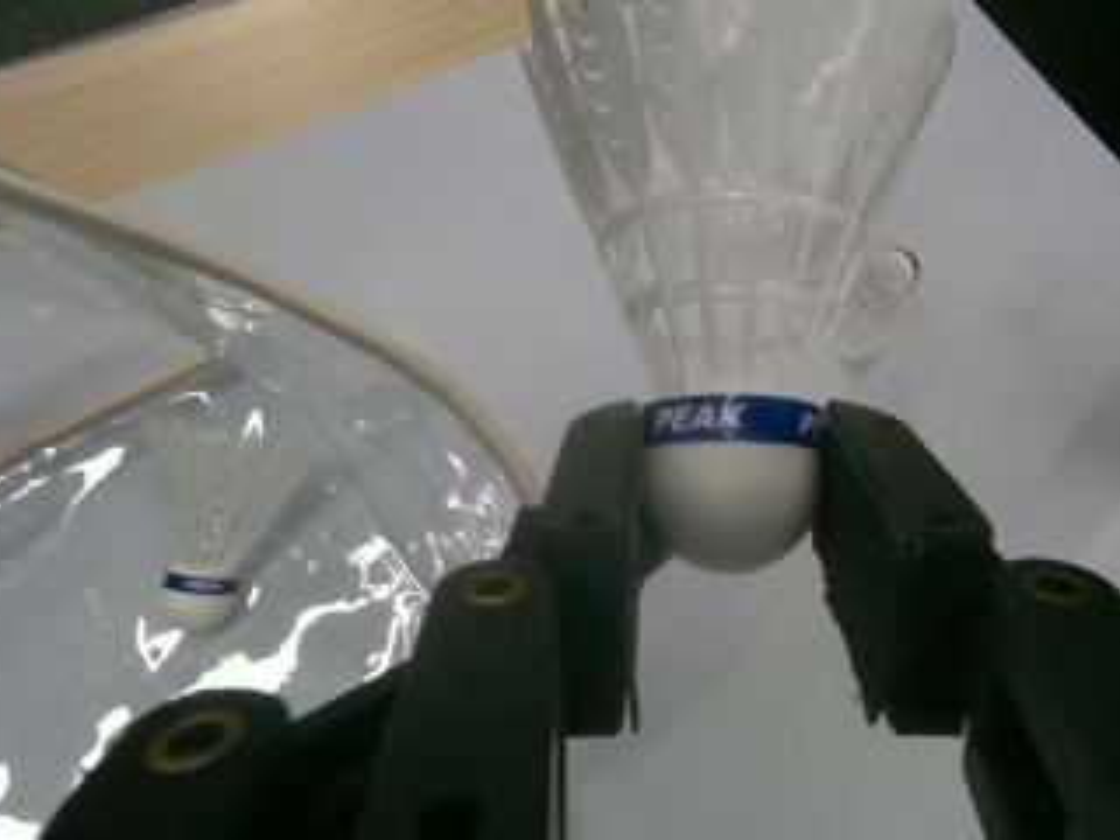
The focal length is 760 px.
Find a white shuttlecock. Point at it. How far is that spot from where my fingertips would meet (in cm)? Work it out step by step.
Where the fingertips would meet: at (723, 470), depth ≈ 11.4 cm
White shuttlecock: at (229, 477), depth ≈ 29.8 cm
Ahead = object depth - fingertip depth = 29.8 - 11.4 = 18.4 cm
Right of the fingertips ≈ -17.9 cm
Down from the fingertips ≈ 1.5 cm
Straight-line distance = √(ahead² + right² + down²) = √(18.4² + (-17.9)² + 1.5²) = 25.7 cm
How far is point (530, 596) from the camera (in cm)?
6.9
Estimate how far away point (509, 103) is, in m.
0.425
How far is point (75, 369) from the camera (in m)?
0.321
